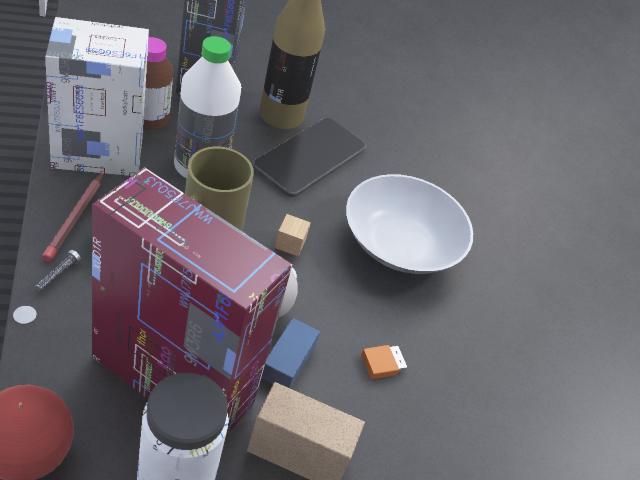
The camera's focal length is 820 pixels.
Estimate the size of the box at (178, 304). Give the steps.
Physical size ≈ 17.6 cm
Edges: (92, 247), (265, 361)
Size in pixels = sqrt((265 - 92)^2 + (361 - 247)^2) = 207 px
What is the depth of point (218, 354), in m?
0.648
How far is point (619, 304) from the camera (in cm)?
97.4
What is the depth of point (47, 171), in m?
0.930
